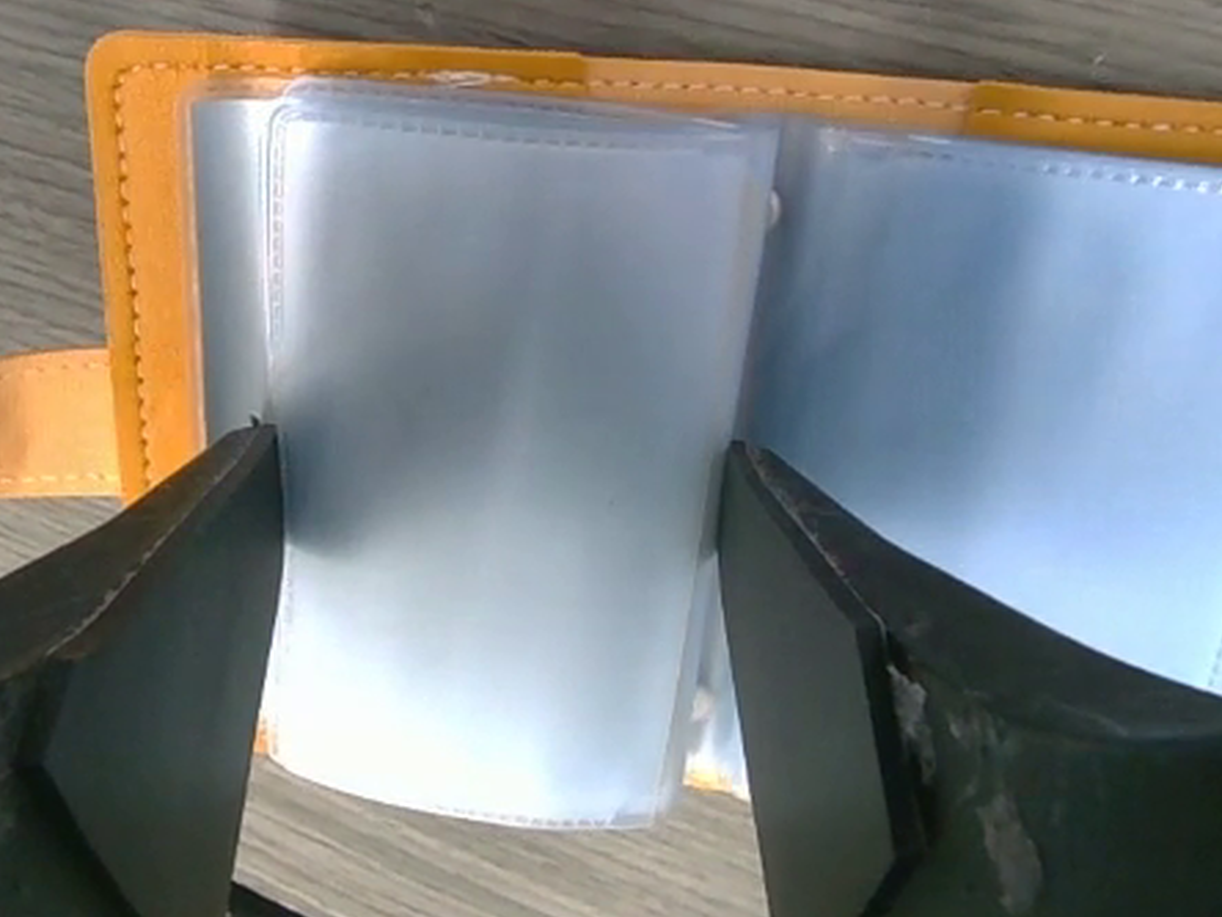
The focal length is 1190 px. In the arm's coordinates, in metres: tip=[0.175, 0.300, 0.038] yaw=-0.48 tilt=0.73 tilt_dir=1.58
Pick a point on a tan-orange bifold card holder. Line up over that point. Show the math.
Tan-orange bifold card holder: pixel (920, 166)
Where the gripper would land: (494, 472)
Error right in the image ≈ 0.047 m
Error up in the image ≈ 0.039 m
Image right, in the arm's axes = (cos(yaw), sin(yaw)) = (cos(-0.48), sin(-0.48)) = (0.887, -0.462)
Image up, in the arm's axes = (-sin(yaw), cos(yaw)) = (0.462, 0.887)
Move = error right × image right + error up × image up = 0.047 × (0.887, -0.462) + 0.039 × (0.462, 0.887) = (0.060, 0.013) m
New position = tip + move = (0.175, 0.300) + (0.060, 0.013) = (0.235, 0.313) m
Distance to move = √(0.060² + 0.013²) = 0.061 m
Lined up before moving (within 0.02 m)? 0.061 ≥ 0.02, so no
